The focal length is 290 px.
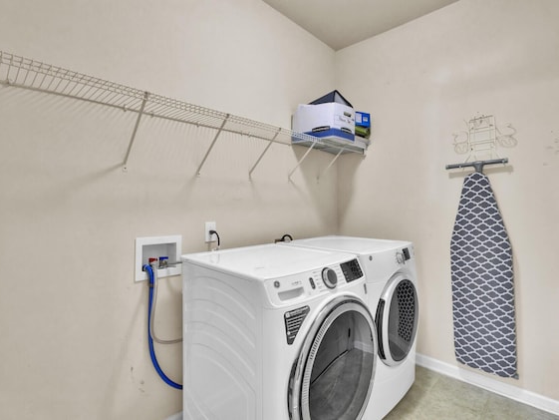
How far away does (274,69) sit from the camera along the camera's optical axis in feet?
7.11

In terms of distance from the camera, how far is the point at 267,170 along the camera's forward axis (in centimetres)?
213

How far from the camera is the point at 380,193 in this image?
8.16 feet

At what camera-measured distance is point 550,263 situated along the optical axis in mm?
1747

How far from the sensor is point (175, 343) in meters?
1.62

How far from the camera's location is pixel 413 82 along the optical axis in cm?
230

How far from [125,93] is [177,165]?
0.42 m

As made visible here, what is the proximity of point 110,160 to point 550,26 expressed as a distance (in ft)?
8.49

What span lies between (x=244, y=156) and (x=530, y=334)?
2116 millimetres

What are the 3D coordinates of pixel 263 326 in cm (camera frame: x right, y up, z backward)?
(-6, -42, -106)

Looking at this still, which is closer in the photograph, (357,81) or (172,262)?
(172,262)

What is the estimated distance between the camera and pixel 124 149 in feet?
4.70

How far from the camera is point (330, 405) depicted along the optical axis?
131 centimetres

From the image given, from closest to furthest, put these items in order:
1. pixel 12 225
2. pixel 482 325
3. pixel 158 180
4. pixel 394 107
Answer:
pixel 12 225 → pixel 158 180 → pixel 482 325 → pixel 394 107

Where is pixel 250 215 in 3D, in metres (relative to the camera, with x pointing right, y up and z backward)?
(-0.20, -0.04, -2.02)

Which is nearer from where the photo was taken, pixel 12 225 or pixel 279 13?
pixel 12 225

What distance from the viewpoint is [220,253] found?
1602mm

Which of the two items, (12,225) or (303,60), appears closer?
(12,225)

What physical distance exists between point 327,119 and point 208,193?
0.97 meters

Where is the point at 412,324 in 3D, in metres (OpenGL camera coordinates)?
(0.81, -0.70, -1.80)

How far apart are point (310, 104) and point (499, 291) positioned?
1.80 meters

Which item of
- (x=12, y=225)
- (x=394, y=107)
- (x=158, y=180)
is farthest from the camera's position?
(x=394, y=107)

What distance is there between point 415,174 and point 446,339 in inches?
48.9
